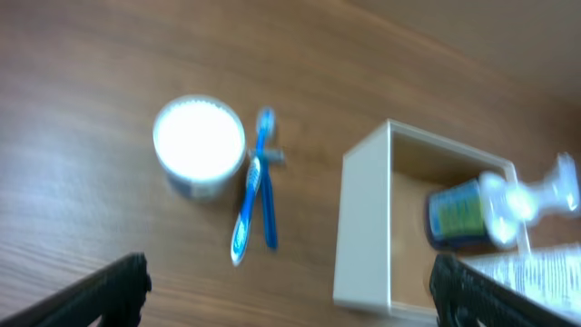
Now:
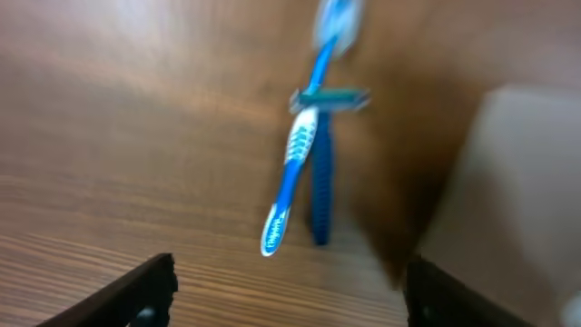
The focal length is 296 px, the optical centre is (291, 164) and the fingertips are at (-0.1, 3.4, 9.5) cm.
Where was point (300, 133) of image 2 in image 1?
[253, 171]
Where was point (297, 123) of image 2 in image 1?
[251, 165]
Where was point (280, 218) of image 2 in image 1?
[244, 226]
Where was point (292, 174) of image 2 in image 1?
[250, 195]
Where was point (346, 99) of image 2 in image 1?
[275, 154]
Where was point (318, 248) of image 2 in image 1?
[271, 253]
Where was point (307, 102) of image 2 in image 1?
[255, 153]
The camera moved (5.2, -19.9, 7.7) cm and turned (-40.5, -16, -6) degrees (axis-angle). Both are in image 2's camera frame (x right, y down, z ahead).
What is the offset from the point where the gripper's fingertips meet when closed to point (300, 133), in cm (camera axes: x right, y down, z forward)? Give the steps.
Match in image 1: (253, 171)
Lens distortion: small
Without the rotation = (253, 171) rotated by (40.5, 16, 6) degrees = (355, -79)
Disparity in y = -79 − 133 = -212 px
Pixels from centre = -79 − 164 = -243 px
Depth = (focal length × move down − pixels from centre × move ahead) / disparity = (296 × (-19.9) − (-243) × 7.7) / (-212) = (-5890.4 − (-1871.1)) / (-212) = -4019.3 / (-212) = 19.0 cm
Right of the camera = (x − centre x) × depth / focal length = (300 − 291) × 19.0 / 296 = 0.6 cm
Down from the camera = (y − centre y) × depth / focal length = (133 − 164) × 19.0 / 296 = -2.0 cm
From the fingertips = (right, down, depth) − fingertips = (0.6, -2.0, 19.0) − (-0.1, 3.4, 9.5) = (0.7, -5.4, 9.5) cm
Between the fingers? no
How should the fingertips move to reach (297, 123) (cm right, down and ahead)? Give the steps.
Match in image 1: (251, 165)
Lens distortion: small
Without the rotation = (251, 165) rotated by (40.5, 16, 6) degrees = (353, -90)
Disparity in y = -90 − 123 = -213 px
Pixels from centre = -90 − 164 = -254 px
Depth = (focal length × move down − pixels from centre × move ahead) / disparity = (296 × (-19.9) − (-254) × 7.7) / (-213) = (-5890.4 − (-1955.8)) / (-213) = -3934.6 / (-213) = 18.5 cm
Right of the camera = (x − centre x) × depth / focal length = (297 − 291) × 18.5 / 296 = 0.4 cm
Down from the camera = (y − centre y) × depth / focal length = (123 − 164) × 18.5 / 296 = -2.6 cm
From the fingertips = (right, down, depth) − fingertips = (0.4, -2.6, 18.5) − (-0.1, 3.4, 9.5) = (0.5, -6.0, 9.0) cm
Between the fingers? no
